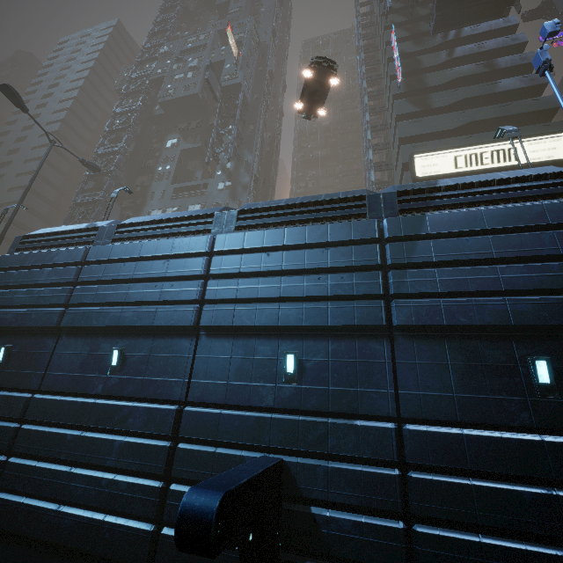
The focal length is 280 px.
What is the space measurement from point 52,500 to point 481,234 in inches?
579

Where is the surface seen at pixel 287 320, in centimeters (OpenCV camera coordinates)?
(17, 118, 849)

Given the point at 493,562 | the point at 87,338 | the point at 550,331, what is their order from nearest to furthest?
the point at 493,562
the point at 550,331
the point at 87,338

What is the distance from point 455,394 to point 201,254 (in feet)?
29.2

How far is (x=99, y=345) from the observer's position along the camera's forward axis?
1017 cm

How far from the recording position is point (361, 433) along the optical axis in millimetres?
6840

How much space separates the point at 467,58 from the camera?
27422mm

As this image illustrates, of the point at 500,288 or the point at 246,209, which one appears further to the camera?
the point at 246,209

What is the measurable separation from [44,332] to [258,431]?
9695 millimetres

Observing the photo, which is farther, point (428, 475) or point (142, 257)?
point (142, 257)

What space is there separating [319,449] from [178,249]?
8.23 meters

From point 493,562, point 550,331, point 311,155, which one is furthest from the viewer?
point 311,155

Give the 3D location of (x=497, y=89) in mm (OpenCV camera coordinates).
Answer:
(18820, -16750, 24531)

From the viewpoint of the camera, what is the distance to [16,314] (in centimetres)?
1163

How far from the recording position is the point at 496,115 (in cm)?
2345

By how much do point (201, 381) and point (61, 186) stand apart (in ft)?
186

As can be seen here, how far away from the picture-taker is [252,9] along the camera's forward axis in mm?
48188

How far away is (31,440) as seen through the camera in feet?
29.8

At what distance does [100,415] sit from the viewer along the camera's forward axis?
8805 mm

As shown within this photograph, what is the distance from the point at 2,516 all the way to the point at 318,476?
31.2ft

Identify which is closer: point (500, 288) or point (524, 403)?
point (524, 403)

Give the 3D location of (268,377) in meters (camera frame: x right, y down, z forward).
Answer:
(-0.37, 2.79, 8.16)

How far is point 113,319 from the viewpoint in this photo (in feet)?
33.5
